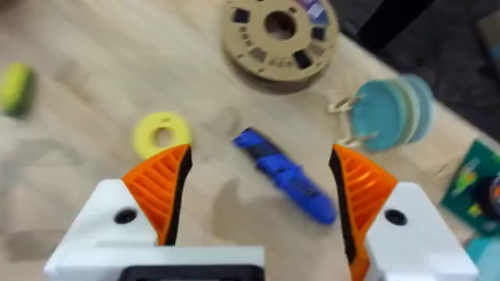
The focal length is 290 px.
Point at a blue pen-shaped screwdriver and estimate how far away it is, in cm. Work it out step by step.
Position in the image: (285, 176)
Endpoints: (240, 133), (335, 219)
Span in the image = sqrt((335 - 240)^2 + (219 - 133)^2) = 128 px
Physical span: about 20.4 cm
Distance = focal length * physical span / span in the image = 290 * 20.4 / 128 = 46.2 cm
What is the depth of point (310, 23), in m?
0.486
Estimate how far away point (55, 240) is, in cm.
43.9
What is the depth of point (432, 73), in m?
1.534
